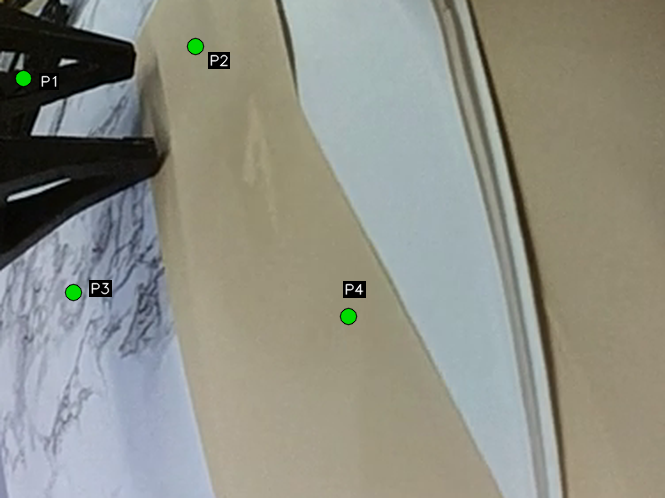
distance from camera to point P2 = 18.2 centimetres
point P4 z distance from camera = 11.8 centimetres
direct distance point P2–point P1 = 6.7 centimetres
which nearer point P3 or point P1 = point P1
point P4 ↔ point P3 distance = 19.0 centimetres
